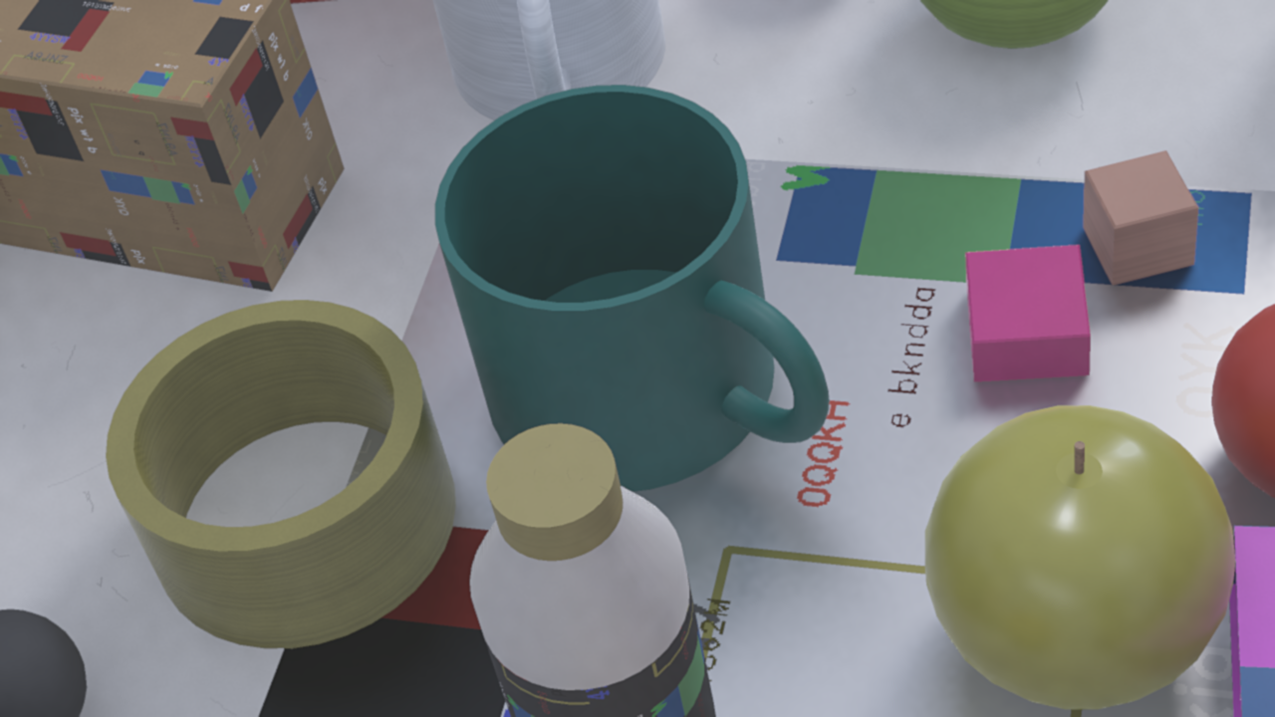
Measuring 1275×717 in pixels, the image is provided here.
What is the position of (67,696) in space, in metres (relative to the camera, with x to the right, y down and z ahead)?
(-0.156, 0.093, 0.612)

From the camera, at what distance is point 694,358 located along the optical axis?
63.0 centimetres

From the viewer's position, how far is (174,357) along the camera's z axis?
25.93 inches

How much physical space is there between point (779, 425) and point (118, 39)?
0.245 metres

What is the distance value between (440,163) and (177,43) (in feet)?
0.358

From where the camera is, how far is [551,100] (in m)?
0.660

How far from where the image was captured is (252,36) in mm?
697

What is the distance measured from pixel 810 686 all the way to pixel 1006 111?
0.233m

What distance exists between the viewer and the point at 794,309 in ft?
2.304

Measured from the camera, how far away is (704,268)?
61.0cm

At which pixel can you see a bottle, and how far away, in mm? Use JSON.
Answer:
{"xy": [584, 588], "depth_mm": 517}

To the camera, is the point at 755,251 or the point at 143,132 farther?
the point at 143,132

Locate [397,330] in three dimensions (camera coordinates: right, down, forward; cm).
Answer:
(-7.7, -0.9, 72.0)

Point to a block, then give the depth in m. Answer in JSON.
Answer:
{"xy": [1027, 314], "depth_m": 0.663}

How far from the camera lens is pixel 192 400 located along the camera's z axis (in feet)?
2.195

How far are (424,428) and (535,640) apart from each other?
126mm

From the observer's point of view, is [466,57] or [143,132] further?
[466,57]

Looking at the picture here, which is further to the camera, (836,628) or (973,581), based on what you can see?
(836,628)

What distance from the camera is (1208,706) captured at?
1.936ft
